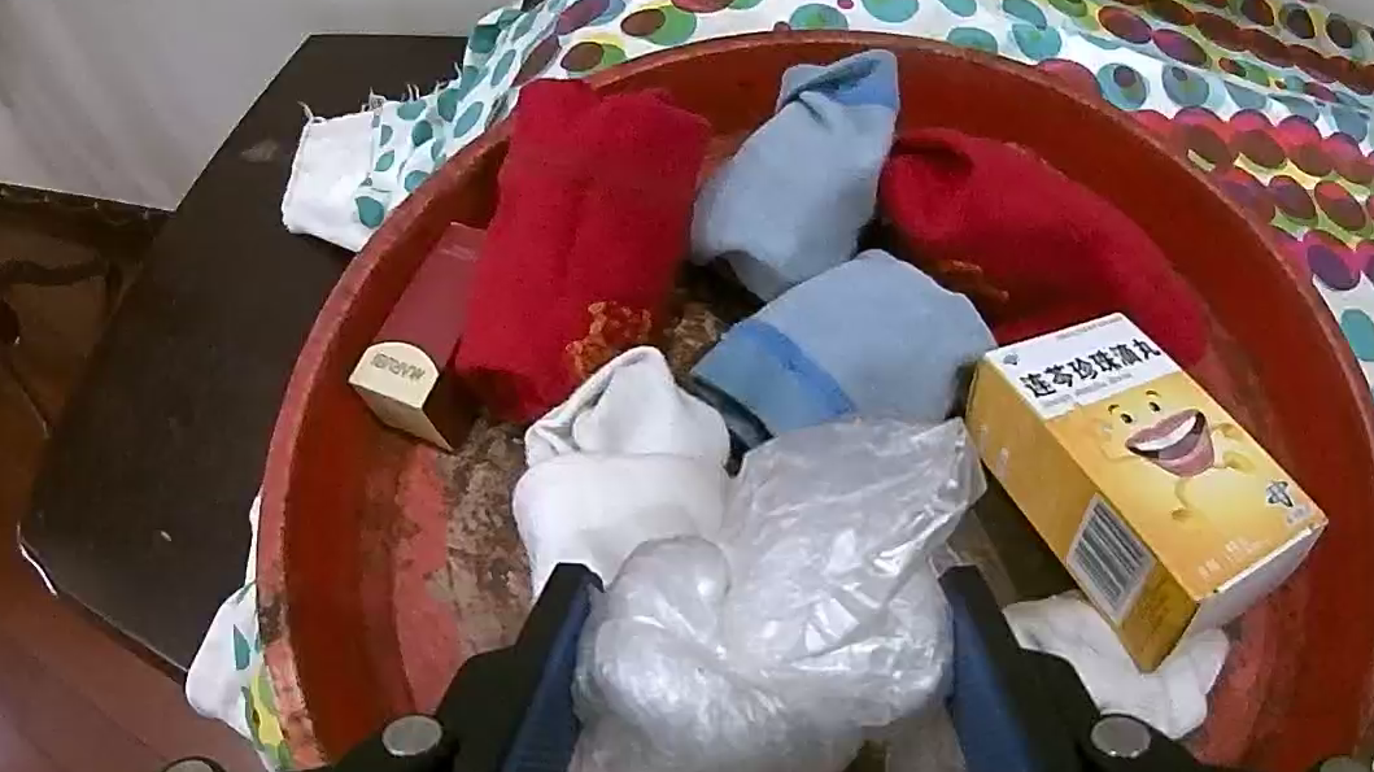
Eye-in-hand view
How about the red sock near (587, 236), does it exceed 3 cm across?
yep
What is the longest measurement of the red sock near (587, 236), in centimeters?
8.6
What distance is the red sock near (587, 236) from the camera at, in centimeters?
19.9
